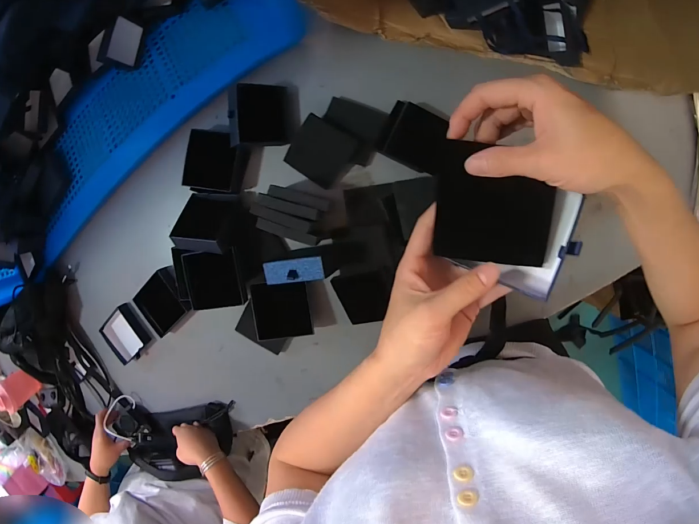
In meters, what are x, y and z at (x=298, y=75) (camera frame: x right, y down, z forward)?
(-0.087, -0.280, 0.482)

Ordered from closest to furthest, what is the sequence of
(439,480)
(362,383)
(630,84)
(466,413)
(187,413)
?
1. (439,480)
2. (466,413)
3. (362,383)
4. (630,84)
5. (187,413)

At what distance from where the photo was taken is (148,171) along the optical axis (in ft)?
1.694

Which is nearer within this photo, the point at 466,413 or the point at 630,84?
the point at 466,413

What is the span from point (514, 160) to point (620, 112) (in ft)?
1.845

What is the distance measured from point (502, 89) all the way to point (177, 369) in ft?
2.169

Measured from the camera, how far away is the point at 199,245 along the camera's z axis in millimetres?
472

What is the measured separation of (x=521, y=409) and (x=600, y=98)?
598mm

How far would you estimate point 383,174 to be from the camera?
1.699 feet

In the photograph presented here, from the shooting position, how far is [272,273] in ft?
1.514

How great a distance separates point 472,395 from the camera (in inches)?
9.86

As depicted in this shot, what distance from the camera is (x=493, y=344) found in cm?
38.8

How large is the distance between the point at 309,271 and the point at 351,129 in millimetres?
219

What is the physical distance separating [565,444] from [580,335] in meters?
1.427

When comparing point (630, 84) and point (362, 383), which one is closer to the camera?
point (362, 383)

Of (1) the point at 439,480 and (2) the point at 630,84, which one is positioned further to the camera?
(2) the point at 630,84

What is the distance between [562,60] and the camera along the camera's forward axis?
42.5cm

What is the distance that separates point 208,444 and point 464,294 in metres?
0.551

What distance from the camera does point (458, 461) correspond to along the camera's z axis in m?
0.204

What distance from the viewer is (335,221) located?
0.532m

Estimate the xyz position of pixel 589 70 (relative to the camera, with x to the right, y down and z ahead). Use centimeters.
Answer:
(40.8, -34.2, 44.8)

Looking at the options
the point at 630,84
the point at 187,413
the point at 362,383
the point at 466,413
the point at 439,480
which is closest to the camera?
the point at 439,480

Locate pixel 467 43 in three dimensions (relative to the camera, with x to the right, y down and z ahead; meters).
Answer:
(0.176, -0.353, 0.467)
